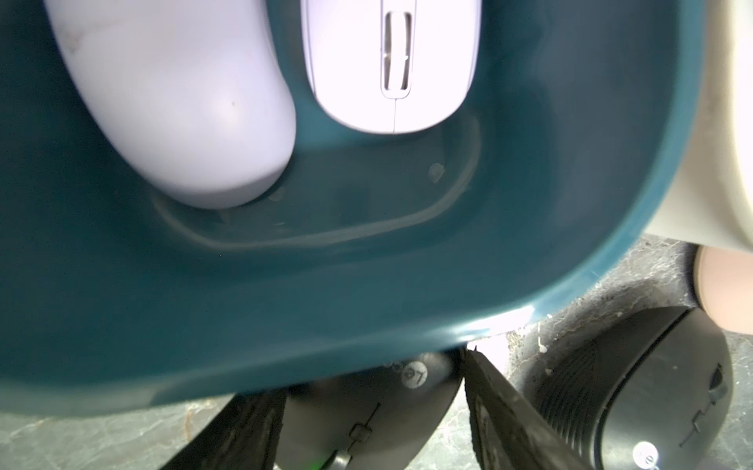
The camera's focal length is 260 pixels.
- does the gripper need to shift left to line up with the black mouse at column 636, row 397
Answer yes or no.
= no
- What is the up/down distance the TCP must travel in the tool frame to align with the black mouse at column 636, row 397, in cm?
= down by 1.6
